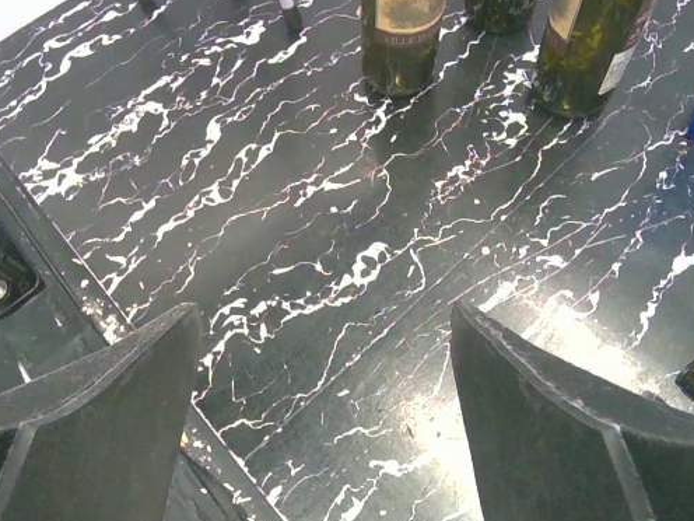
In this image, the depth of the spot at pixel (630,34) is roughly 42.5 centimeters.
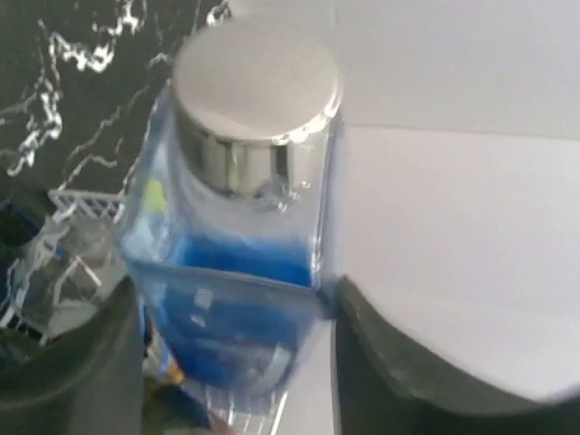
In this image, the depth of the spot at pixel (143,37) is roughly 42.6 centimeters.
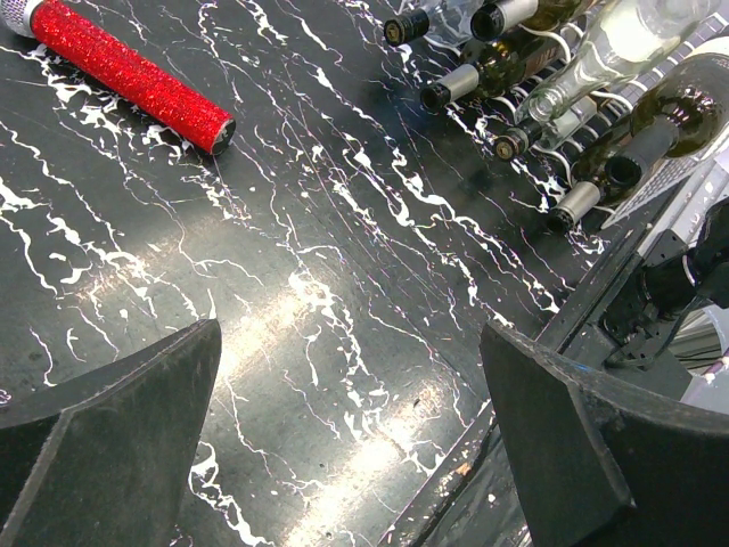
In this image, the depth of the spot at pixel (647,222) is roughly 56.1 centimeters.
